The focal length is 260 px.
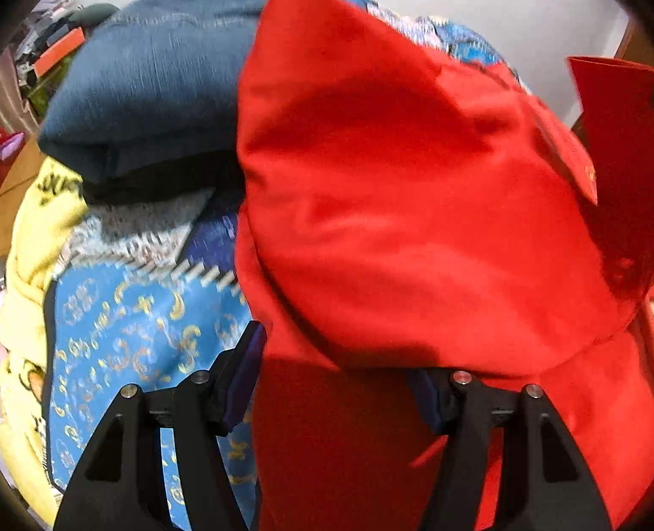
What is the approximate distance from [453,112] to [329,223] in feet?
0.335

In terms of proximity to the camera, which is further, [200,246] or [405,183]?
[200,246]

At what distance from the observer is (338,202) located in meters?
0.108

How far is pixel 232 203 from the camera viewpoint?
18.0cm

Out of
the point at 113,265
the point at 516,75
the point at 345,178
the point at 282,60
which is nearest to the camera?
the point at 282,60

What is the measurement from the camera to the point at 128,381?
0.107m

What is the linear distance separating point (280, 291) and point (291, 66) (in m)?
0.096

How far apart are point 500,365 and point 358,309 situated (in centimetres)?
6.2

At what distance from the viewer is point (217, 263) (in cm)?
15.1

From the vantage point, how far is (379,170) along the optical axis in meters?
0.115

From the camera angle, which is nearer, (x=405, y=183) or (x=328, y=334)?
(x=328, y=334)

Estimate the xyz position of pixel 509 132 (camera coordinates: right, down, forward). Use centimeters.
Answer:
(15.7, -11.4, 16.3)

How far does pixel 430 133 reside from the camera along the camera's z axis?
120mm

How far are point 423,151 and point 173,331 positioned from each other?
16.9 centimetres

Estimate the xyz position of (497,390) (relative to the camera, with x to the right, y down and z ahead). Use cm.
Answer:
(5.7, 4.3, 6.7)

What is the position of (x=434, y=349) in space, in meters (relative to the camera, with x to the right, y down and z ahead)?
(0.037, 0.029, 0.081)

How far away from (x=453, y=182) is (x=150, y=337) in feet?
0.622

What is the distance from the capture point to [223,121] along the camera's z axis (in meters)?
0.108

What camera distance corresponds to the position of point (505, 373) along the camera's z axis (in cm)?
7.9

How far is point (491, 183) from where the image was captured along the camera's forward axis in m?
0.131

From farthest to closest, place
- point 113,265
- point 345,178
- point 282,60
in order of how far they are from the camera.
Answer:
point 113,265 → point 345,178 → point 282,60

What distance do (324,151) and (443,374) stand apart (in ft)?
0.331
